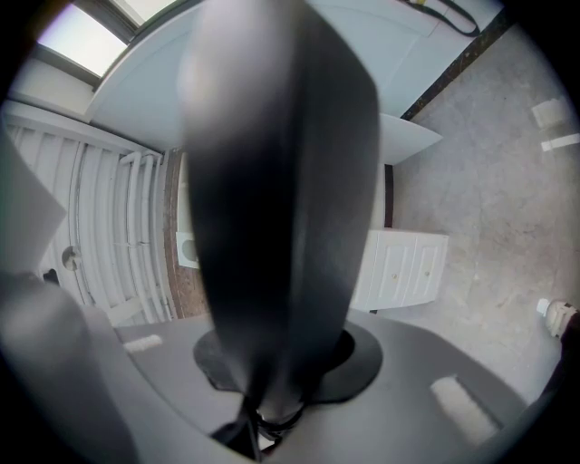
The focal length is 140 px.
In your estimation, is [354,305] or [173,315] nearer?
[354,305]

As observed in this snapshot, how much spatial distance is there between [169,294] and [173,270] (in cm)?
41.2

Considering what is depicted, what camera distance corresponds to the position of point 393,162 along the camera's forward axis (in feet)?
3.179

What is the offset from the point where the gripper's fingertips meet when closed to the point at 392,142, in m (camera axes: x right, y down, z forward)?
(0.683, -0.647, 0.586)

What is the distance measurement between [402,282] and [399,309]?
2.034ft

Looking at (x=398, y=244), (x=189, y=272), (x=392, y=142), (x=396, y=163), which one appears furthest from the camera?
(x=189, y=272)

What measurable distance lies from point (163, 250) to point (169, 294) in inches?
24.99

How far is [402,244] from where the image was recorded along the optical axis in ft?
1.712

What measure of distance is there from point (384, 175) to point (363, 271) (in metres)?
0.987

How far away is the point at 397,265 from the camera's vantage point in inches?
21.01

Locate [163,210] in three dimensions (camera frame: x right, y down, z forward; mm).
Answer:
(-1574, -265, 1329)

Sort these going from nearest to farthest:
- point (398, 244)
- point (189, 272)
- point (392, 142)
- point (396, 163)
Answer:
1. point (398, 244)
2. point (392, 142)
3. point (396, 163)
4. point (189, 272)

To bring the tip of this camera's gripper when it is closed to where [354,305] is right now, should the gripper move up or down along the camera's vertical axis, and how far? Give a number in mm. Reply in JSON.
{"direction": "down", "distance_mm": 296}

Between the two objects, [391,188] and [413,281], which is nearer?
[413,281]

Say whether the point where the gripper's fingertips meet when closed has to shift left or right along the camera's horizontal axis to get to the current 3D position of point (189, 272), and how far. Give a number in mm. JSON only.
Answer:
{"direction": "left", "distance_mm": 1174}

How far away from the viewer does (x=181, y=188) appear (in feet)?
3.174

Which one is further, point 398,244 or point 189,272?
point 189,272

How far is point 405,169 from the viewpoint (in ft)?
2.882

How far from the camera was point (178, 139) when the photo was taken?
1.030 meters

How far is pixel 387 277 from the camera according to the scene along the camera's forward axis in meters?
0.544

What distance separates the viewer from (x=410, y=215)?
841 millimetres

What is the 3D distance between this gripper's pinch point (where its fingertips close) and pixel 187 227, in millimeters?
1291

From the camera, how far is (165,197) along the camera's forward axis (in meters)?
1.310

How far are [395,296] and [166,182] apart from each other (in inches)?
93.60

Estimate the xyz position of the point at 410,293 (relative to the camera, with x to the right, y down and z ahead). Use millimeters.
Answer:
(621, 316, 542)

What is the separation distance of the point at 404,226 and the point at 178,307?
274.1 cm

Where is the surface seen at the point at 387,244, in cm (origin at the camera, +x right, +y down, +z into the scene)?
(42.0, 5.3, 52.7)
